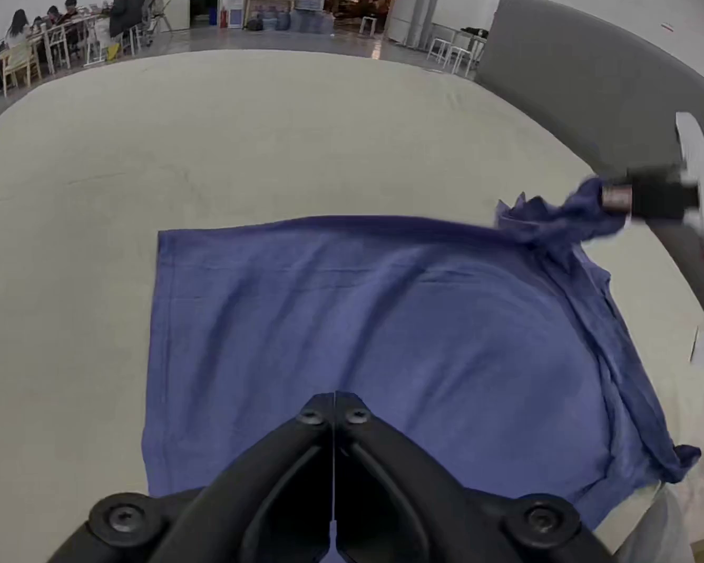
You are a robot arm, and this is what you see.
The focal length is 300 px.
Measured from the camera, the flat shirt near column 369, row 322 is 251 mm away.
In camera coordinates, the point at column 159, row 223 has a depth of 265 mm.
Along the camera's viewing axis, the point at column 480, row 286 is 305 mm out.
